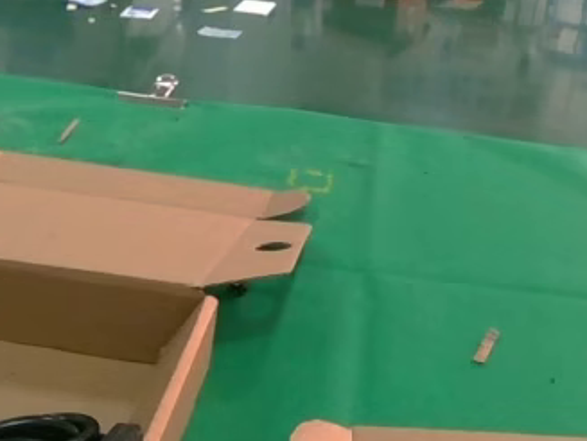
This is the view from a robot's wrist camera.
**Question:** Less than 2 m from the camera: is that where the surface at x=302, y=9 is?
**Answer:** no

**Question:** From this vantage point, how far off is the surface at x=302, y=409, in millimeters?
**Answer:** 398 mm

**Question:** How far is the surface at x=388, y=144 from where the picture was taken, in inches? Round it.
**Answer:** 28 in

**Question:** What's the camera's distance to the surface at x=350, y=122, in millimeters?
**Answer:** 739 mm

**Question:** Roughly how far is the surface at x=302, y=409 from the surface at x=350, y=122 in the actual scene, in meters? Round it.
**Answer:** 0.40 m

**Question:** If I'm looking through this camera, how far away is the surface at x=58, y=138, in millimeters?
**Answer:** 660 mm

